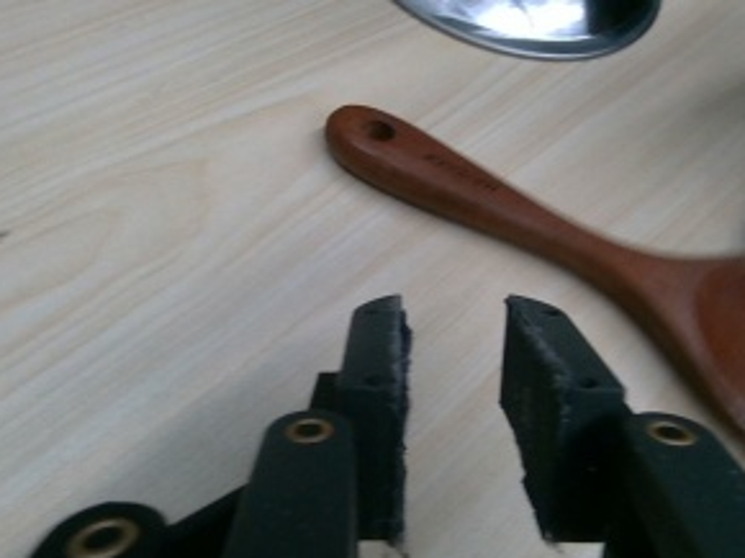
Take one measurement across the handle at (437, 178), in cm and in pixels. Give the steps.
Actual span ≈ 10.8 cm
Opposite edges: (327, 123), (634, 277)
Span in pixels = √((634 − 327)² + (277 − 123)²) = 343 px
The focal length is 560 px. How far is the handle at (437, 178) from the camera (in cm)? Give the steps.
Distance from the camera = focal length × actual span ÷ span in pixels = 560 × 10.8 ÷ 343 = 17.6 cm
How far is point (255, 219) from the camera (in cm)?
16.8
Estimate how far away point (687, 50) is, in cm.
24.6
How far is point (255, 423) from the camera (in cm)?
14.1
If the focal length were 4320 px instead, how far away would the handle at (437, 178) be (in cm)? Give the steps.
Distance from the camera = focal length × actual span ÷ span in pixels = 4320 × 10.8 ÷ 343 = 136.0 cm
